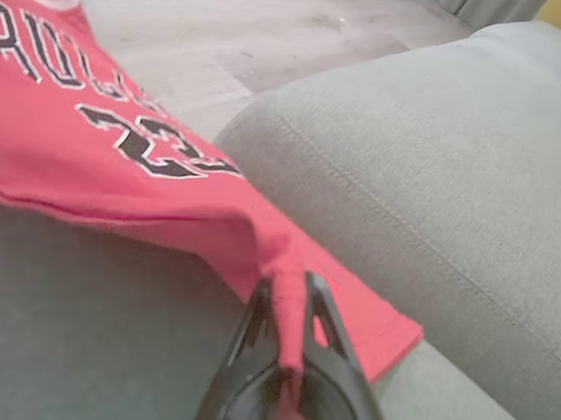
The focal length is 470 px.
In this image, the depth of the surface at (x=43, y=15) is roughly twenty-four centimetres.
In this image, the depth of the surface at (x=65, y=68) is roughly twenty-two centimetres.
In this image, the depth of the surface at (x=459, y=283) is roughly forty-one centimetres.
